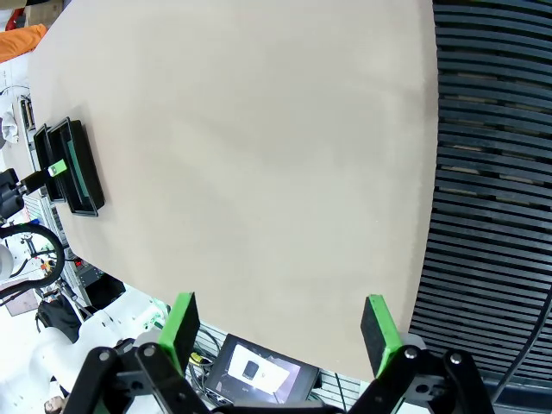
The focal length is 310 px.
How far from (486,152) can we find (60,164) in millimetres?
677

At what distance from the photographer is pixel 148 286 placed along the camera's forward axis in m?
0.546

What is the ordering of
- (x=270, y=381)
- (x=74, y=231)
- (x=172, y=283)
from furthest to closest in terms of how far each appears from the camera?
1. (x=74, y=231)
2. (x=270, y=381)
3. (x=172, y=283)

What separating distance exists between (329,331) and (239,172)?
0.671ft

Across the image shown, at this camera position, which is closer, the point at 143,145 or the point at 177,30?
the point at 177,30

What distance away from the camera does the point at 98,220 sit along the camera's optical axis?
568 millimetres

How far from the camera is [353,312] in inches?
11.99

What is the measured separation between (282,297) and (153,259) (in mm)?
254

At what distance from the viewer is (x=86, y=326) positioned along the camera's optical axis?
72.7cm

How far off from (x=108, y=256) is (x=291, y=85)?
1.864ft

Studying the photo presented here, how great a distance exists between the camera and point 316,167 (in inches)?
10.48

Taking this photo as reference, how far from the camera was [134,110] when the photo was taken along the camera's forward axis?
0.372 m

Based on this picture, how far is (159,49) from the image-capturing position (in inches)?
12.16

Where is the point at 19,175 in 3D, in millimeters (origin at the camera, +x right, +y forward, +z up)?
(-1671, 1490, 255)

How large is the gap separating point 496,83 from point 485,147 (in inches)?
1.71

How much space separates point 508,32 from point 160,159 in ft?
1.280

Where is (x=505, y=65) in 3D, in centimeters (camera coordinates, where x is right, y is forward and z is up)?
(14.4, 13.9, 9.4)

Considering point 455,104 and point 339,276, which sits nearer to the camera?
point 455,104

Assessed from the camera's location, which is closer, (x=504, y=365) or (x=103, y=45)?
(x=504, y=365)

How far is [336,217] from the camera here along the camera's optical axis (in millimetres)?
274

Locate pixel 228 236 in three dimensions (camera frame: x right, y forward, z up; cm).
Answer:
(-5.6, 36.1, -2.6)

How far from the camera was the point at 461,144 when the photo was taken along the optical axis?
17.4cm

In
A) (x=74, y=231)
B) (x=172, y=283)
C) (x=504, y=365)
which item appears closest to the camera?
(x=504, y=365)
